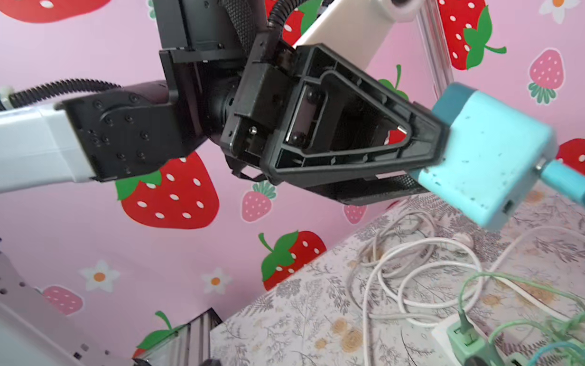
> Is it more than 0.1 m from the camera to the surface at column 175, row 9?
Yes
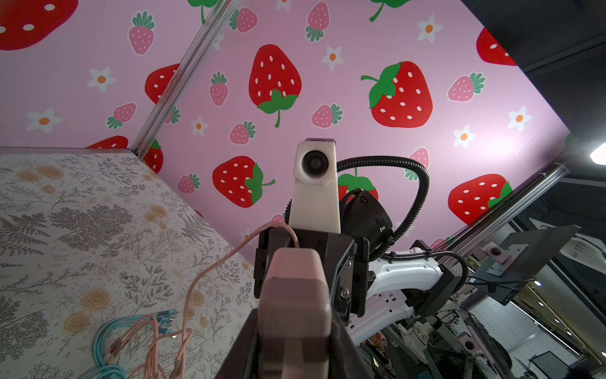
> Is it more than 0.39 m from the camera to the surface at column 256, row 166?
Yes
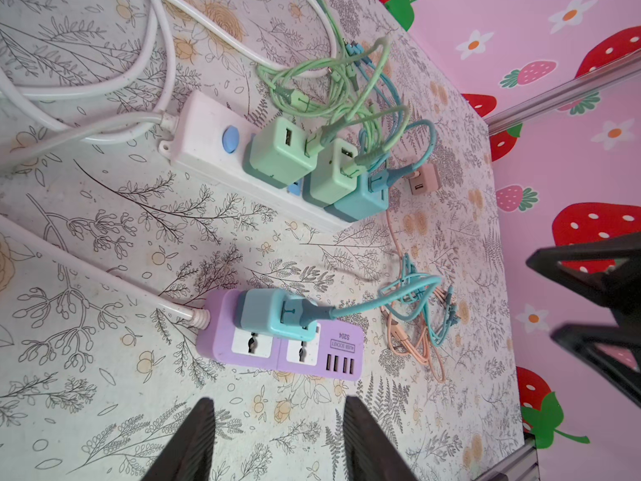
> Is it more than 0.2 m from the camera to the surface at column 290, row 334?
No
